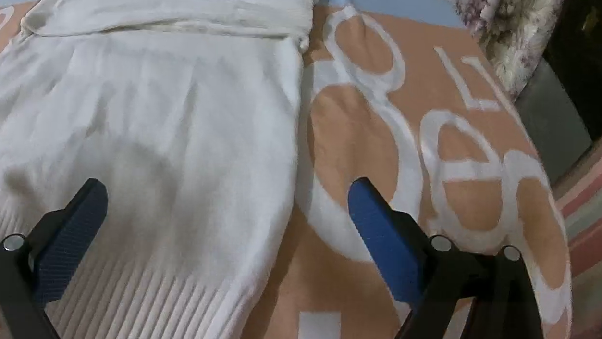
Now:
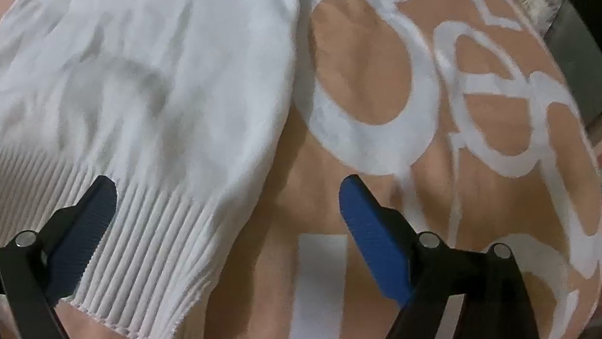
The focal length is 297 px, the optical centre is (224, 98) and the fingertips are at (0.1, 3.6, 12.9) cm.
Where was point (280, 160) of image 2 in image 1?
[283, 253]
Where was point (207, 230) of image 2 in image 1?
[223, 314]
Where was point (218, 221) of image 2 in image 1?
[232, 306]
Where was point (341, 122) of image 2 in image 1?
[336, 217]
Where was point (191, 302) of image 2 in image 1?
out of view
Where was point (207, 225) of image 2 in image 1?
[221, 309]
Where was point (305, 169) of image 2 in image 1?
[303, 260]
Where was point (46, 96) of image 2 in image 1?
[53, 170]
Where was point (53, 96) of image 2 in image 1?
[60, 171]
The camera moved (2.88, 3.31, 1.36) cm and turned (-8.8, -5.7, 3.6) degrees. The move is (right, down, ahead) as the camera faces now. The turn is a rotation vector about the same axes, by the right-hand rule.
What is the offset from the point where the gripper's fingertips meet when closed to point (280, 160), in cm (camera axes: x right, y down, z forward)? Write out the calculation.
Match in image 1: (283, 253)
Lens distortion: too large to triangulate
Estimated depth: about 16.4 cm
Right of the camera = (x - centre x) * depth / focal length = (280 - 224) * 16.4 / 297 = 3.1 cm
Down from the camera = (y - centre y) * depth / focal length = (160 - 98) * 16.4 / 297 = 3.4 cm
From the fingertips = (right, down, depth) - fingertips = (3.1, 3.4, 16.4) - (0.1, 3.6, 12.9) = (3.0, -0.2, 3.5) cm
Between the fingers? no
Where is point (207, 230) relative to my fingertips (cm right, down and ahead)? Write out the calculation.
Match in image 1: (223, 314)
Lens distortion: significant, but it mostly cancels in the depth
Corrected for the turn = (223, 314) rotated by (8.8, 5.7, -3.6) degrees = (263, 251)
Disparity in x = 263 - 207 = 56 px
Pixels from centre = 263 - 224 = 39 px
Depth = (focal length * move right - pixels from centre * move ahead) / disparity = (297 * 2.88 - 39 * 1.36) / 56 = (855.36 - 53.04) / 56 = 802.32 / 56 = 14.3 cm
Right of the camera: about -0.9 cm
Down from the camera: about 6.8 cm
From the fingertips = (right, down, depth) - fingertips = (-0.9, 6.8, 14.3) - (0.1, 3.6, 12.9) = (-1.0, 3.2, 1.4) cm
Between the fingers? no
